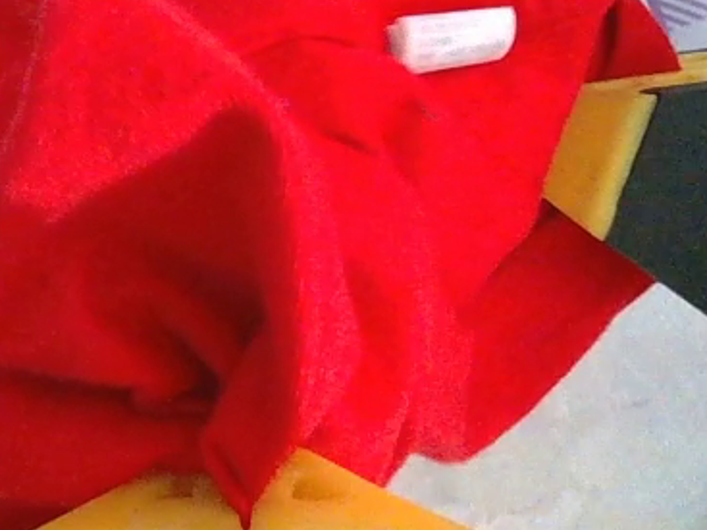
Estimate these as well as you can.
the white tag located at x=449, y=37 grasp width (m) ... 0.011
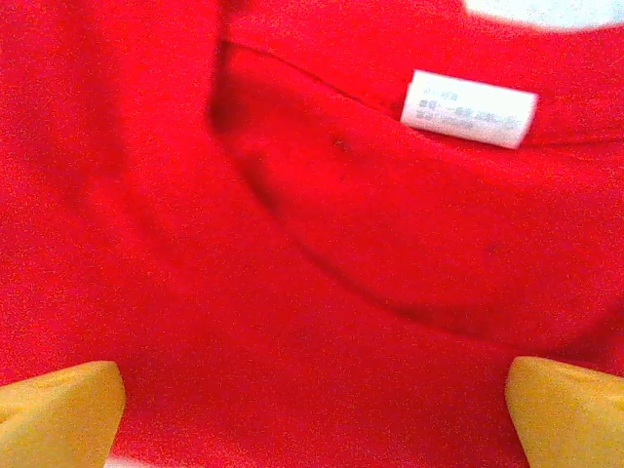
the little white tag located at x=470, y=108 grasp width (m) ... 0.014
